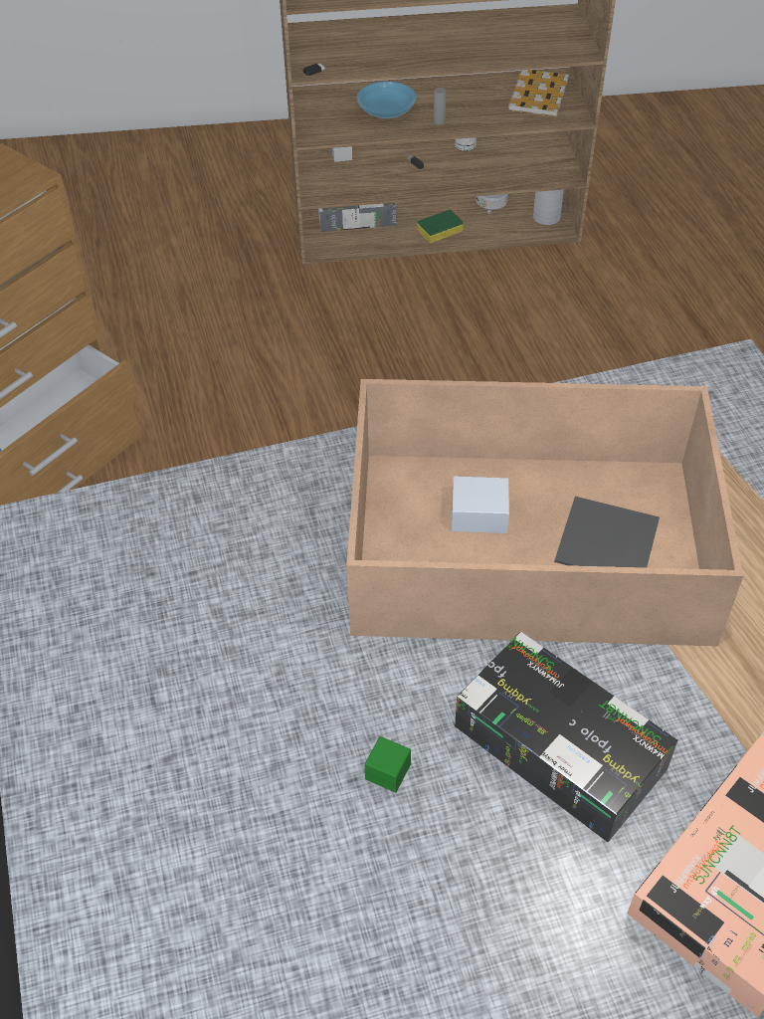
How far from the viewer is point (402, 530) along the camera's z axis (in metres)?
1.332

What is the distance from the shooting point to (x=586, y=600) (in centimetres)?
118.1

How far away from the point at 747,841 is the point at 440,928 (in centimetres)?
28.0

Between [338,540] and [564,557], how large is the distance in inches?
9.81

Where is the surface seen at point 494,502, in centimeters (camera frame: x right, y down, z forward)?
(12.4, -0.8, 131.1)

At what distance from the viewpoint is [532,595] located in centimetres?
117.8

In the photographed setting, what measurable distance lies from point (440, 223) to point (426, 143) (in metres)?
0.206

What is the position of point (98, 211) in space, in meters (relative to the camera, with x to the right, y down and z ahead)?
(-0.752, -0.792, 3.172)

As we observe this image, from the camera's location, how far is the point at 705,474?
4.180 ft

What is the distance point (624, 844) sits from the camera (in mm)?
1095

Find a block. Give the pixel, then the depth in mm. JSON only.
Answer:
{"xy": [387, 764], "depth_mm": 1113}

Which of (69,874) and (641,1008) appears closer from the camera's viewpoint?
(641,1008)

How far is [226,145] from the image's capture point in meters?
3.365

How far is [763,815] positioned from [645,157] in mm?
2596

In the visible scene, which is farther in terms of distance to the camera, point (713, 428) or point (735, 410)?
point (735, 410)

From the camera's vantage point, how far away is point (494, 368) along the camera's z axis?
276.7 cm

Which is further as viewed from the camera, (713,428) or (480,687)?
(713,428)

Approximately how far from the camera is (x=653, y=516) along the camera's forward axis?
4.383ft
